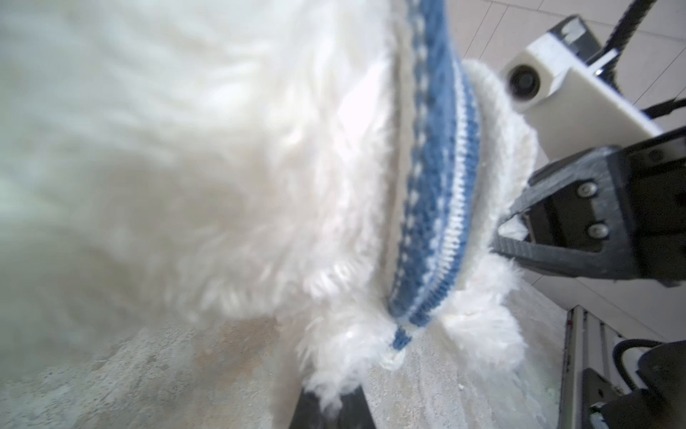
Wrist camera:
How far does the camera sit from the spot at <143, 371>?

The camera sees the spot at <143, 371> at a depth of 7.8 inches.

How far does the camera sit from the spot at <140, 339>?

The camera sees the spot at <140, 339> at a depth of 8.5 inches.

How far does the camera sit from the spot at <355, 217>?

The camera sees the spot at <355, 217> at a depth of 2.2 inches.

